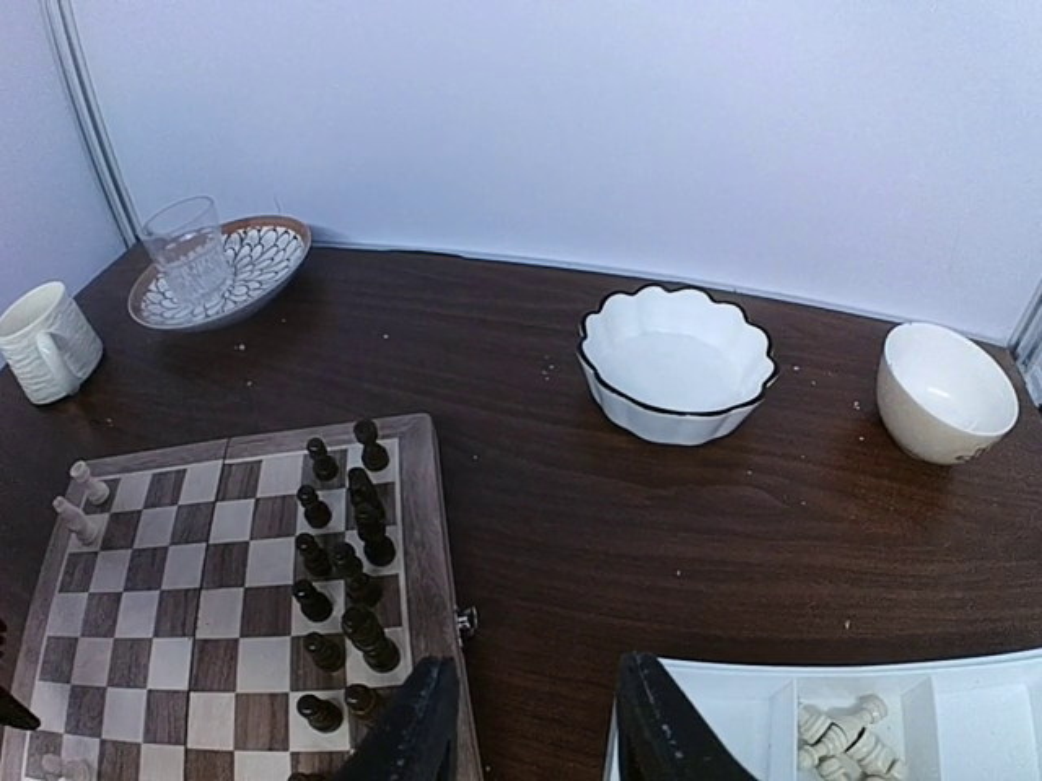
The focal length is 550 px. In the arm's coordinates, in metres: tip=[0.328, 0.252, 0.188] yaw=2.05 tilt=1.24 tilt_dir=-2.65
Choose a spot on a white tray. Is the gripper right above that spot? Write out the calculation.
White tray: pixel (938, 715)
Spot straight below the gripper: below the image
Offset right in the image ≈ 0.190 m
Offset up in the image ≈ -0.005 m (as if seen from straight overhead; perspective puts the point's pixel above the landing spot)
Image right, in the arm's axes = (cos(yaw), sin(yaw)) = (cos(2.05), sin(2.05)) = (-0.461, 0.887)
Image up, in the arm's axes = (-sin(yaw), cos(yaw)) = (-0.887, -0.461)
Move = offset right × image right + offset up × image up = 0.190 × (-0.461, 0.887) + (-0.005) × (-0.887, -0.461) = (-0.083, 0.171) m
Target = tip + move = (0.328, 0.252) + (-0.083, 0.171) = (0.245, 0.423) m
Length of the move = √((-0.083)² + 0.171²) = 0.190 m
Lined up (within 0.02 m)? 0.190 ≥ 0.02, so no
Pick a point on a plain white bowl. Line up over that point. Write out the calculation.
Plain white bowl: pixel (946, 397)
Spot straight below the gripper: below the image
Offset right in the image ≈ 0.320 m
Offset up in the image ≈ 0.219 m
Image right, in the arm's axes = (cos(yaw), sin(yaw)) = (cos(2.05), sin(2.05)) = (-0.461, 0.887)
Image up, in the arm's axes = (-sin(yaw), cos(yaw)) = (-0.887, -0.461)
Move = offset right × image right + offset up × image up = 0.320 × (-0.461, 0.887) + 0.219 × (-0.887, -0.461) = (-0.342, 0.183) m
Target = tip + move = (0.328, 0.252) + (-0.342, 0.183) = (-0.014, 0.435) m
Length of the move = √((-0.342)² + 0.183²) = 0.388 m
Lined up already (within 0.02 m)? 0.388 ≥ 0.02, so no
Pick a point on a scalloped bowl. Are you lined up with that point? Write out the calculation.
Scalloped bowl: pixel (678, 366)
Spot straight below the gripper: below the image
Offset right in the image ≈ 0.101 m
Offset up in the image ≈ 0.278 m
Image right, in the arm's axes = (cos(yaw), sin(yaw)) = (cos(2.05), sin(2.05)) = (-0.461, 0.887)
Image up, in the arm's axes = (-sin(yaw), cos(yaw)) = (-0.887, -0.461)
Move = offset right × image right + offset up × image up = 0.101 × (-0.461, 0.887) + 0.278 × (-0.887, -0.461) = (-0.293, -0.039) m
Target = tip + move = (0.328, 0.252) + (-0.293, -0.039) = (0.035, 0.213) m
Length of the move = √((-0.293)² + (-0.039)²) = 0.296 m
Lined up (within 0.02 m)? 0.296 ≥ 0.02, so no
